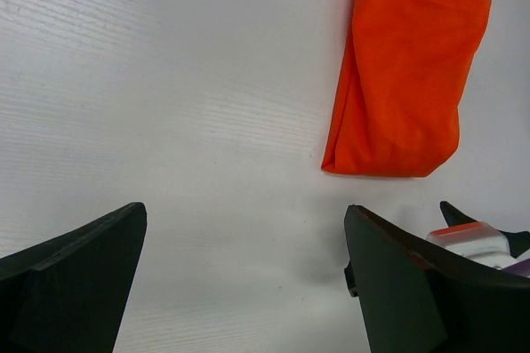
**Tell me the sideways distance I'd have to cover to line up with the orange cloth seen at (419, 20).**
right by 15.6 centimeters

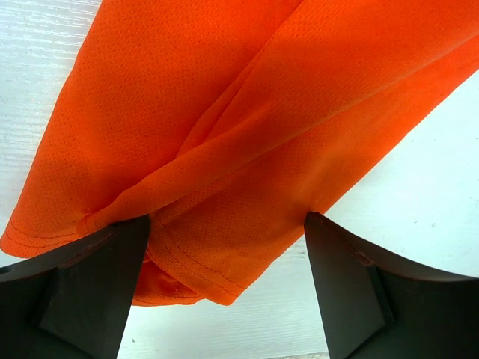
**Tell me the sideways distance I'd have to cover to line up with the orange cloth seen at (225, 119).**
right by 0.1 centimeters

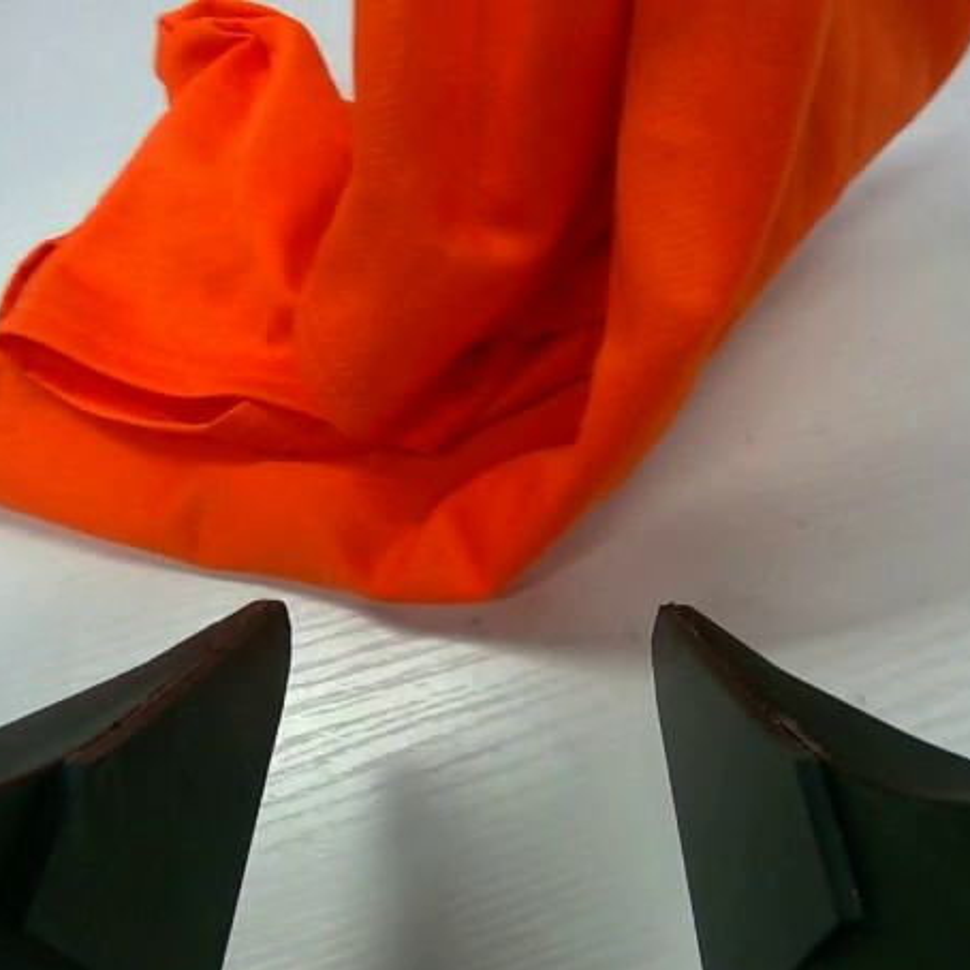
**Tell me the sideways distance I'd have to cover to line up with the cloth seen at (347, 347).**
left by 2.5 centimeters

